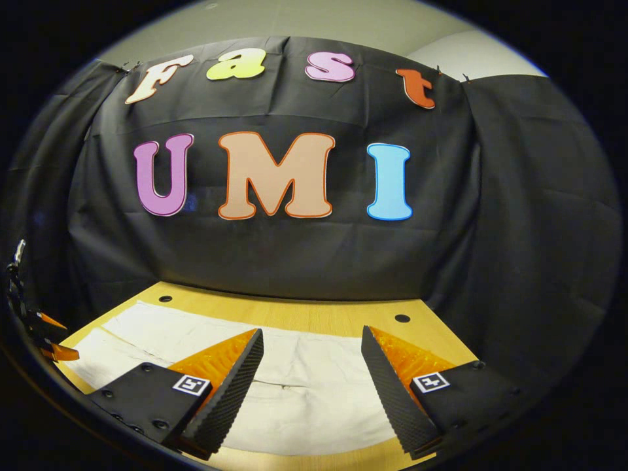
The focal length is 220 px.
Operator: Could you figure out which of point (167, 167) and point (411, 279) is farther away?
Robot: Point (411, 279).
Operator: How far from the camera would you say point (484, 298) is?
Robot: 55.2cm.
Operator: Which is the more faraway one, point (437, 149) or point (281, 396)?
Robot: Point (437, 149).
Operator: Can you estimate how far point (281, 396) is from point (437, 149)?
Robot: 85.5cm.
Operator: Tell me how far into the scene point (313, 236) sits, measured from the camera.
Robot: 58.1cm.
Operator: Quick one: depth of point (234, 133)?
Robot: 47.9cm.
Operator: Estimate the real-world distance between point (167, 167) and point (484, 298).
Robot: 118.8cm.
